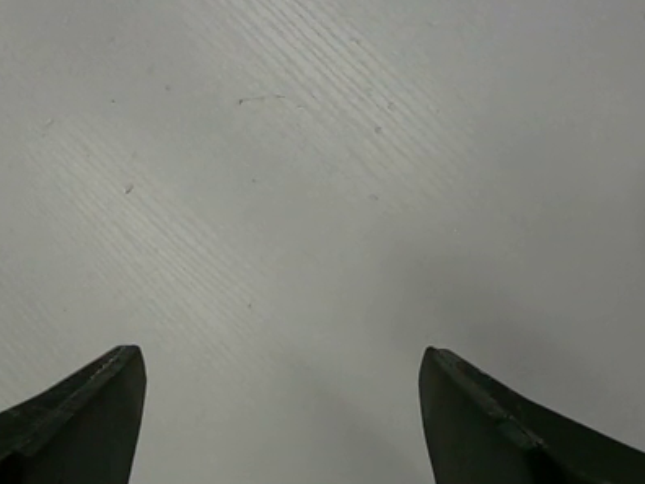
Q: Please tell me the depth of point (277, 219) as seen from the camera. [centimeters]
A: Roughly 29.4cm.
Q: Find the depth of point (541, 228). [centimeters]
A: Approximately 27.9cm.
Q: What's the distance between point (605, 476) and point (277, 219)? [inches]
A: 9.0in or so.
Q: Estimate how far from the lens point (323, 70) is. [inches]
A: Somewhere near 11.4in.
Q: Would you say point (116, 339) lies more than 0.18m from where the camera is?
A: Yes
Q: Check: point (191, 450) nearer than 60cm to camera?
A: Yes
